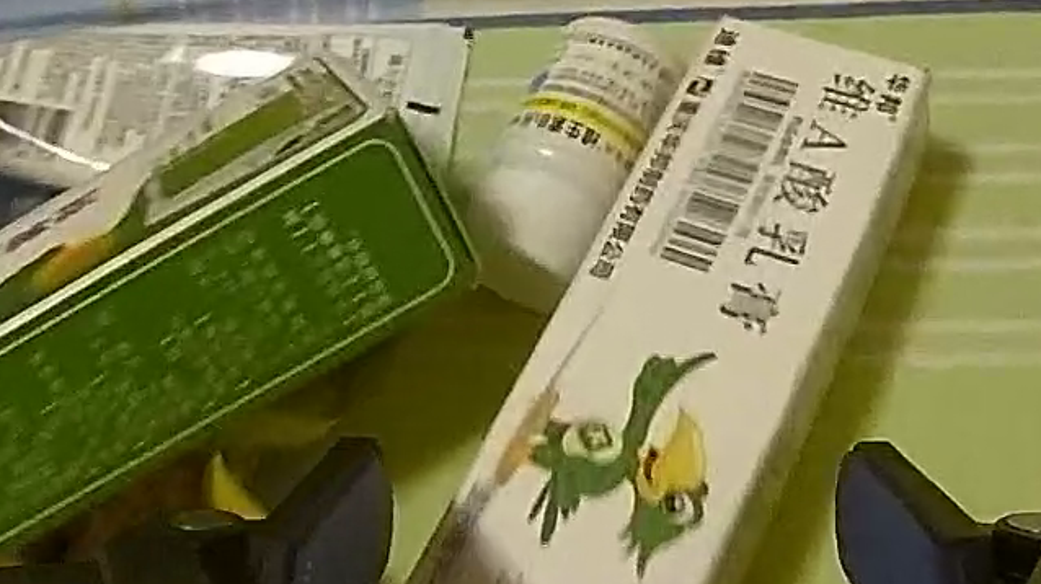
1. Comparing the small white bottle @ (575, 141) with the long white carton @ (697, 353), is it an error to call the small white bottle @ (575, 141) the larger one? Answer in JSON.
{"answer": "yes"}
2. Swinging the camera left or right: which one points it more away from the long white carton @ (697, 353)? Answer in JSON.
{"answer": "left"}
